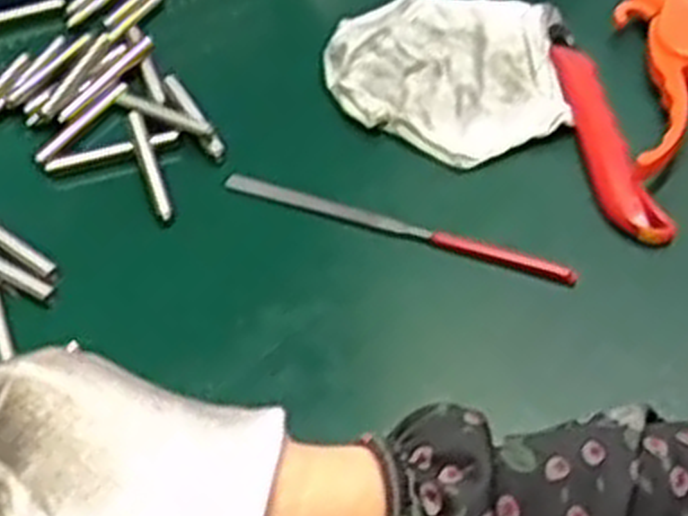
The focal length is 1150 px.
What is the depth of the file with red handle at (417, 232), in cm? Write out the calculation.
Opposite edges: (226, 181), (578, 279)
True span ≈ 15.7 cm
Span in the image = sqrt((578 - 226)^2 + (279 - 181)^2) = 365 px
Distance from the camera = focal length * true span / span in the image = 1150 * 15.7 / 365 = 49.5 cm
